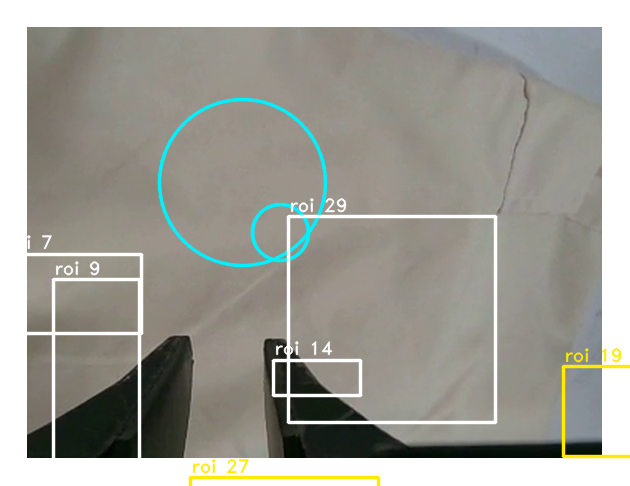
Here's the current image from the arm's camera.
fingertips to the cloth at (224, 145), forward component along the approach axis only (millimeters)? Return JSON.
{"answer_mm": 94}
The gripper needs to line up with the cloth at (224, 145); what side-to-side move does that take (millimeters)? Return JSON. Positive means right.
{"right_mm": -6}
